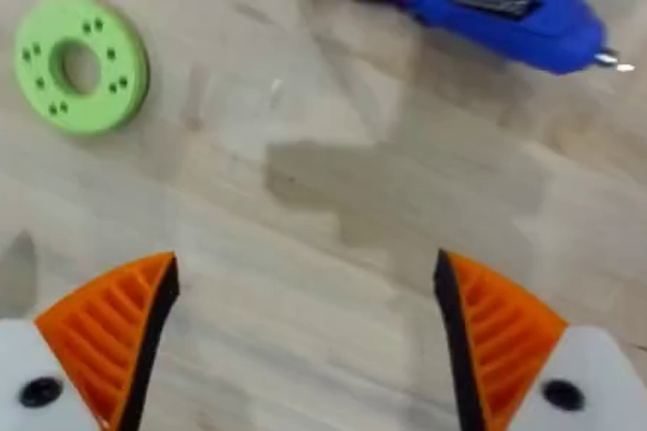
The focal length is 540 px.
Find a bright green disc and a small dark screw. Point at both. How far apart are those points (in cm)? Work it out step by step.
Bright green disc: pixel (65, 22), depth ≈ 35.7 cm
Small dark screw: pixel (52, 389), depth ≈ 14.2 cm
Offset in the image plane ≈ 21.1 cm
Depth offset = 35.7 - 14.2 = 21.5 cm
Total distance = √(offset in the image plane² + depth offset²) = √(21.1² + 21.5²) = 30.1 cm
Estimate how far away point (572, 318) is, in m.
0.41
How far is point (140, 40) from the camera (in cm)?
37.5
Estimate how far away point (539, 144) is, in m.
0.37
